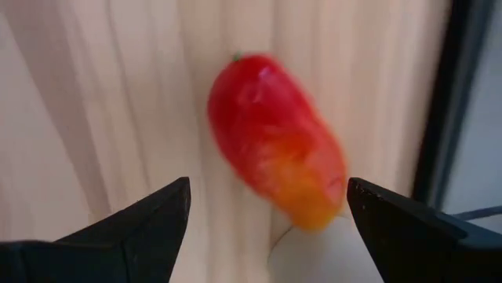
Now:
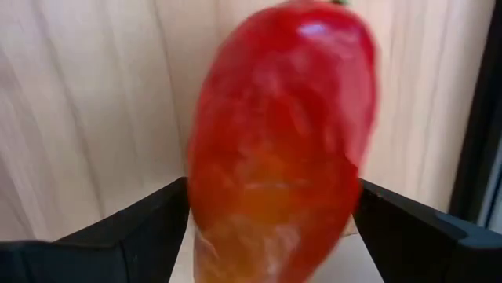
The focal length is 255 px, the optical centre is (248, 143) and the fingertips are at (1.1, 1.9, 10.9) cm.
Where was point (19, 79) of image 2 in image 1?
[106, 96]
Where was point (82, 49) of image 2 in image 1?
[141, 80]
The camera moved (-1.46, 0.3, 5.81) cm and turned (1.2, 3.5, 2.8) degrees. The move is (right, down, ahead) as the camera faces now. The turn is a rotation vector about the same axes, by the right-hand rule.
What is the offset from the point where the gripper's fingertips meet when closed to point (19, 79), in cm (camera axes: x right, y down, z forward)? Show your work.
Same point in image 1: (106, 96)
Lens distortion: small
Without the rotation = (106, 96) rotated by (-1.2, -3.5, -2.8) degrees = (83, 107)
Disparity in x = 83 - 19 = 64 px
Pixels from centre = 83 - 248 = -165 px
Depth = (focal length * move right - pixels from centre * move ahead) / disparity = (255 * (-1.46) - (-165) * 5.81) / 64 = (-372.3 - (-958.65)) / 64 = 586.35 / 64 = 9.2 cm
Right of the camera: about -8.4 cm
Down from the camera: about -2.3 cm
From the fingertips = (right, down, depth) - fingertips = (-8.4, -2.3, 9.2) - (1.1, 1.9, 10.9) = (-9.5, -4.2, -1.7) cm
If I closed now, would that point be between the fingertips? no
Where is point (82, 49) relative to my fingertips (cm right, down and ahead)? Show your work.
Same point in image 1: (141, 80)
Lens distortion: small
Without the rotation = (141, 80) rotated by (-1.2, -3.5, -2.8) degrees = (120, 90)
Disparity in y = 90 - 49 = 41 px
Pixels from centre = 90 - 143 = -53 px
Depth = (focal length * move down - pixels from centre * move ahead) / disparity = (255 * 0.3 - (-53) * 5.81) / 41 = (76.5 - (-307.93)) / 41 = 384.43 / 41 = 9.4 cm
Right of the camera = (x - centre x) * depth / focal length = (82 - 248) * 9.4 / 255 = -6.1 cm
Down from the camera = (y - centre y) * depth / focal length = (49 - 143) * 9.4 / 255 = -3.5 cm
From the fingertips = (right, down, depth) - fingertips = (-6.1, -3.5, 9.4) - (1.1, 1.9, 10.9) = (-7.2, -5.4, -1.5) cm
If I closed now, would that point be between the fingertips? no
